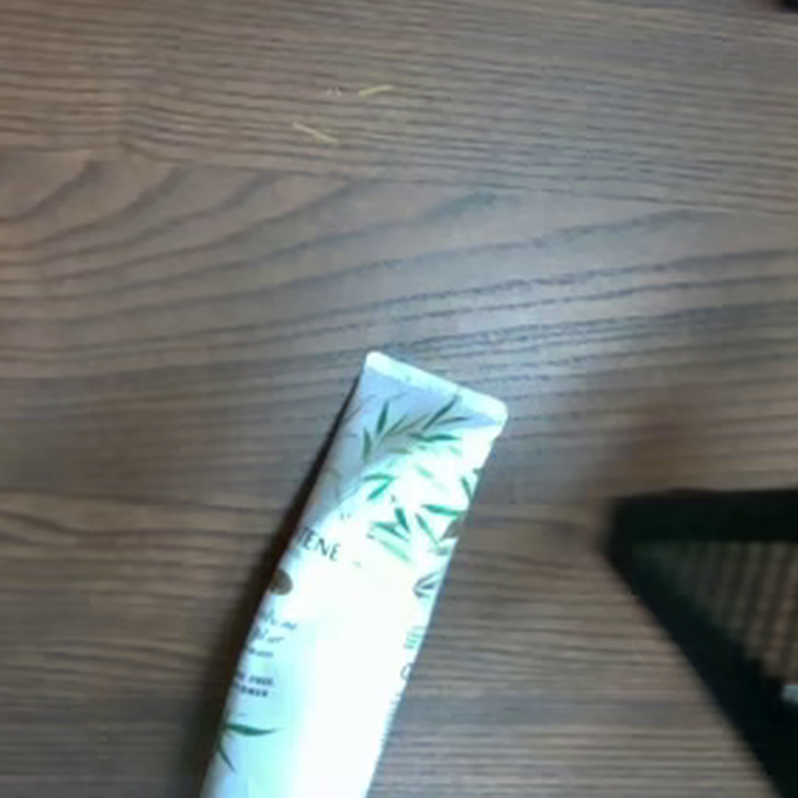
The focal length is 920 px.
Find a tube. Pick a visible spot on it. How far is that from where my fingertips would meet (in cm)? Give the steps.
Where the fingertips would meet: at (447, 708), depth ≈ 9.5 cm
Tube: at (367, 559), depth ≈ 29.4 cm
Forward = object depth - fingertip depth = 29.4 - 9.5 = 19.9 cm
Right of the fingertips ≈ -2.8 cm
Down from the fingertips ≈ 2.3 cm
Distance = √(forward² + right² + down²) = √(19.9² + (-2.8)² + 2.3²) = 20.2 cm
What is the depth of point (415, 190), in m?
0.348
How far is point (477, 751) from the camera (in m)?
0.340
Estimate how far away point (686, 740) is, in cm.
35.3
